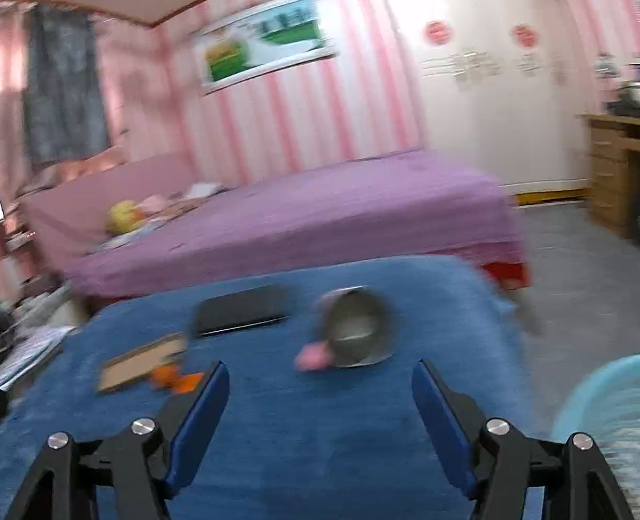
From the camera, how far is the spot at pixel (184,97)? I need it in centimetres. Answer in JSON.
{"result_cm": 272.8}
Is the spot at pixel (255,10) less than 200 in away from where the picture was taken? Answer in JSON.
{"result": true}
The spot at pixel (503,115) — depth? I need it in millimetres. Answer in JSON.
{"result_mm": 1908}
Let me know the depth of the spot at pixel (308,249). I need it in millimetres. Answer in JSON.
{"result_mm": 1052}
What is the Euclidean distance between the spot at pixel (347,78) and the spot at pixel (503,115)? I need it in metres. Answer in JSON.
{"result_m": 1.376}
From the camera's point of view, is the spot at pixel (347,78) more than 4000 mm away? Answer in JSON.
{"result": false}
